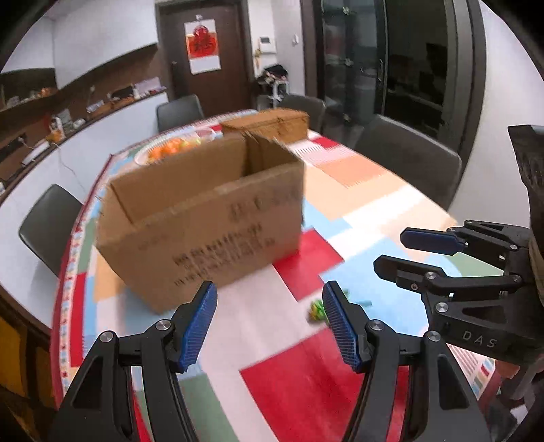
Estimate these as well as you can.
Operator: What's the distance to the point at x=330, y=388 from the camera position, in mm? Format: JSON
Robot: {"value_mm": 175}
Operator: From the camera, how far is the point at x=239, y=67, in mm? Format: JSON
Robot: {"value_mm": 1869}
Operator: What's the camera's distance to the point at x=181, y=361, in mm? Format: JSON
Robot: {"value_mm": 62}
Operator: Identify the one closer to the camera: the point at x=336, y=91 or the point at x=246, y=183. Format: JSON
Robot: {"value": "point at x=246, y=183"}
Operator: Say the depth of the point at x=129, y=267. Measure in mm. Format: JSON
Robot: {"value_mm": 176}
